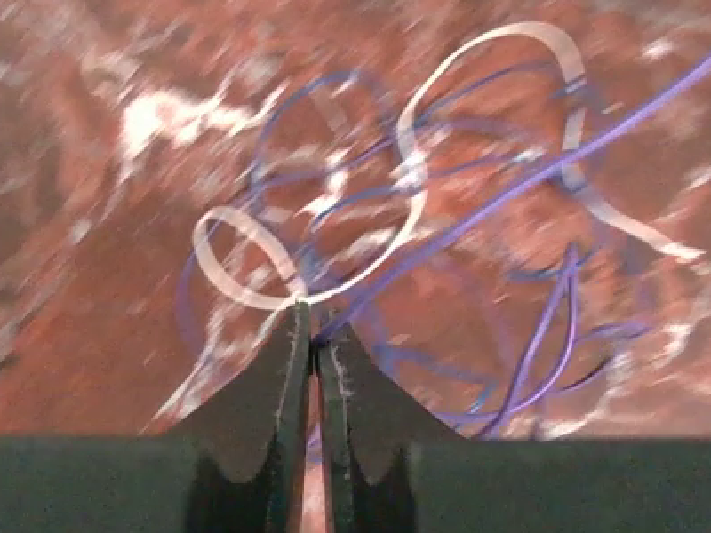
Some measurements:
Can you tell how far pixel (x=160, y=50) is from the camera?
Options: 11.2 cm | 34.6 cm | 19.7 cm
34.6 cm
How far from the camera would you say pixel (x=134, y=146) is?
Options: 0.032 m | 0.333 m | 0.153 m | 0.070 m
0.333 m
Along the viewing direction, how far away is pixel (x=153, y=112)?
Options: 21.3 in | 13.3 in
13.3 in
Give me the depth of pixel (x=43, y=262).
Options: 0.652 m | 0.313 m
0.313 m
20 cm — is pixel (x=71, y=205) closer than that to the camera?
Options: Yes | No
No
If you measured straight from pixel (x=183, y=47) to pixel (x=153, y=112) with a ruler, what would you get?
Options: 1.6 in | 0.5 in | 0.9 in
1.6 in
